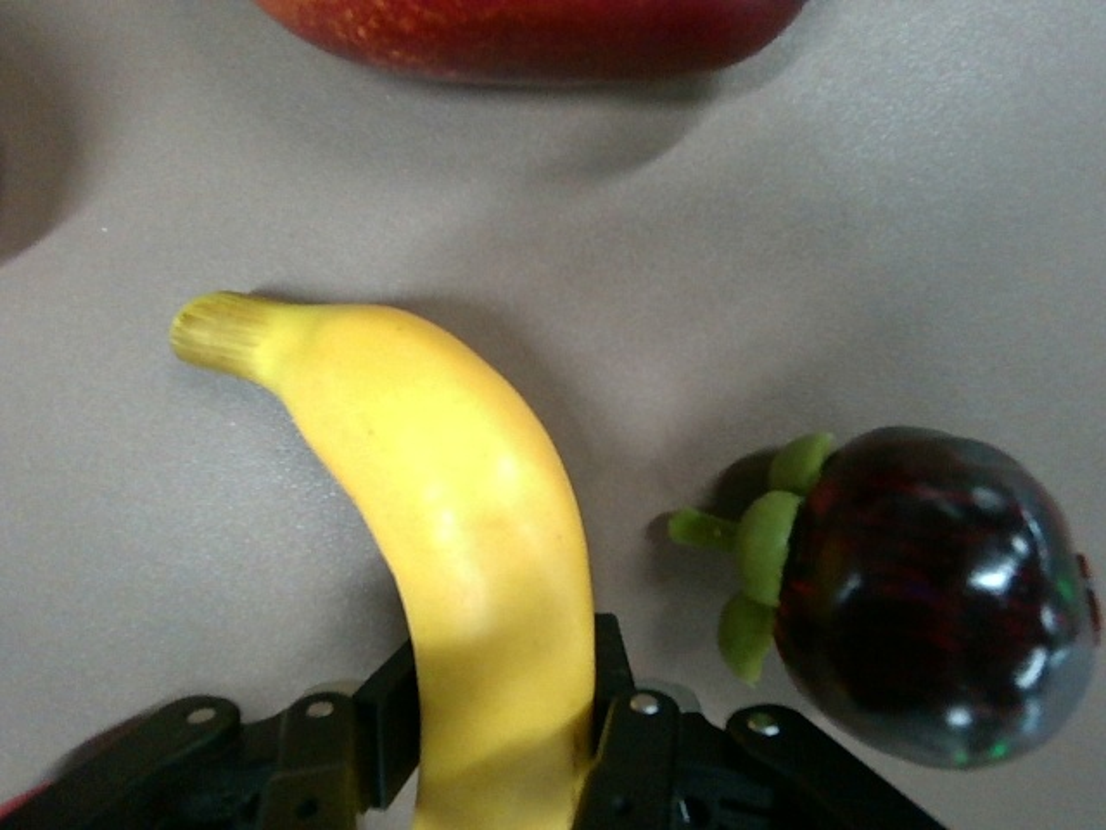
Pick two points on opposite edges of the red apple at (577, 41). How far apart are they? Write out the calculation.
Physical span ~ 8.4 cm
Edge pixels: (311, 41), (768, 41)
Span in the image = 768 - 311 = 457 px
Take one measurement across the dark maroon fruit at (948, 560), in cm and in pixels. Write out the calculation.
Physical span ~ 5.7 cm
Edge pixels: (912, 760), (971, 442)
Span in the image = sqrt((971 - 912)**2 + (760 - 442)**2) = 323 px
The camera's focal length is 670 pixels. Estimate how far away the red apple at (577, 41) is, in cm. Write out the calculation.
Depth = focal length * physical span / span in the image = 670 * 8.4 / 457 = 12.3 cm
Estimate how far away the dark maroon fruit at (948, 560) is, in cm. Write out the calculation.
Depth = focal length * physical span / span in the image = 670 * 5.7 / 323 = 11.8 cm
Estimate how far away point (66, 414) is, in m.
0.161
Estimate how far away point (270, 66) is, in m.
0.150
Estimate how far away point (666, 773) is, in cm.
9.3
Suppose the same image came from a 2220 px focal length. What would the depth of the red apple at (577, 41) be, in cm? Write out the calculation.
Depth = focal length * physical span / span in the image = 2220 * 8.4 / 457 = 40.8 cm
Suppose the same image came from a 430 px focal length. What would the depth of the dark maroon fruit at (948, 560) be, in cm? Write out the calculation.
Depth = focal length * physical span / span in the image = 430 * 5.7 / 323 = 7.6 cm
